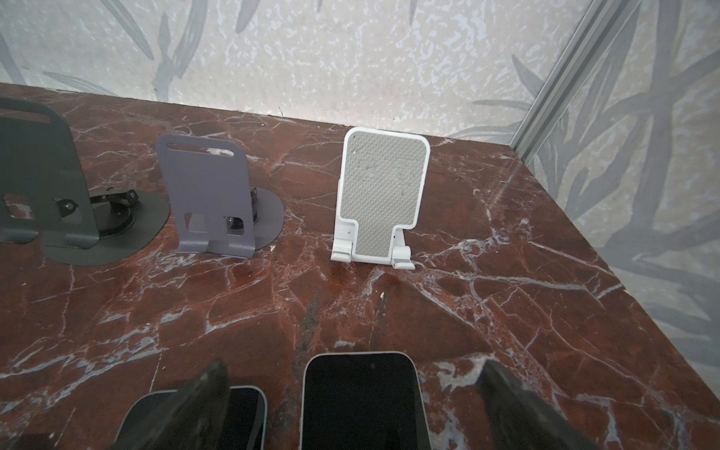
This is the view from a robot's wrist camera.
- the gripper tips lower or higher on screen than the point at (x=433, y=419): higher
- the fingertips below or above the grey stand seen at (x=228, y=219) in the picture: below
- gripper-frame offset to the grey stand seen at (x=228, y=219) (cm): left by 9, up by 0, forward by 12
